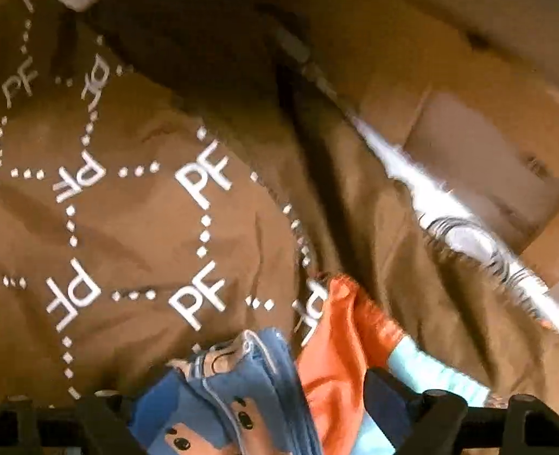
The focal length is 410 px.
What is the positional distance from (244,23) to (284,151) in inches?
4.75

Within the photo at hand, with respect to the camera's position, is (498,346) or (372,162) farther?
(372,162)

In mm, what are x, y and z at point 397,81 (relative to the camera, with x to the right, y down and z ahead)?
(101, -128, 322)

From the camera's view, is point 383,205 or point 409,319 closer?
point 409,319

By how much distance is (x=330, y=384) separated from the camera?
0.707 ft

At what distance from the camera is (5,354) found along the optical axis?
0.19 metres

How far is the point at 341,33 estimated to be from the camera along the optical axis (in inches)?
12.44

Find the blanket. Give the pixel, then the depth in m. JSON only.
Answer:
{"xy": [23, 224], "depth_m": 0.212}

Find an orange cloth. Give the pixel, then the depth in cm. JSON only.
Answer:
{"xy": [332, 344], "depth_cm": 22.6}

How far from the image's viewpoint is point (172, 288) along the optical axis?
0.735ft

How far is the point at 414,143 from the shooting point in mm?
342

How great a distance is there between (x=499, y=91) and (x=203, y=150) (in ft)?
0.75

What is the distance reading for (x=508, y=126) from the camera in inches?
10.95

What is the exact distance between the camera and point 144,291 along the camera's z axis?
0.721ft

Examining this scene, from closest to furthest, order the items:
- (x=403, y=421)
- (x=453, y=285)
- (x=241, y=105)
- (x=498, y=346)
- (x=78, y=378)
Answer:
(x=403, y=421)
(x=78, y=378)
(x=498, y=346)
(x=453, y=285)
(x=241, y=105)

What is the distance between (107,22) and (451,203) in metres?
0.31

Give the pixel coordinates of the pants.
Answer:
[224,415]

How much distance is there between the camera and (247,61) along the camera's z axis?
0.30 meters

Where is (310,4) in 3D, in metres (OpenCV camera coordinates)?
(0.028, -0.196, 0.313)

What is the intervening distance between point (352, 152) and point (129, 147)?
15.7 cm
